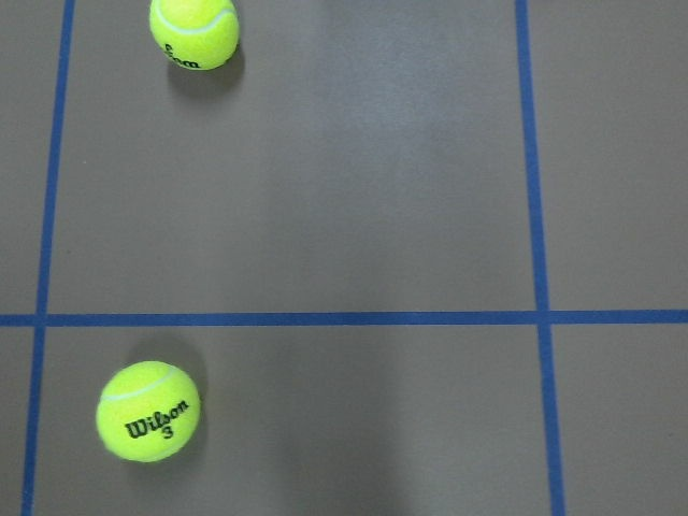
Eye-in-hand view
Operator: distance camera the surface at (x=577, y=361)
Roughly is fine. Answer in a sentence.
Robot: The distance between the lens and the surface at (x=577, y=361) is 37cm.
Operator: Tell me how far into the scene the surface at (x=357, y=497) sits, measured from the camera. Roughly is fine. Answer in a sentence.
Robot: From the lens, the surface at (x=357, y=497) is about 37cm away.
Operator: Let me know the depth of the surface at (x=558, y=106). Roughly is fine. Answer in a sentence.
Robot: From the lens, the surface at (x=558, y=106) is about 39cm away.
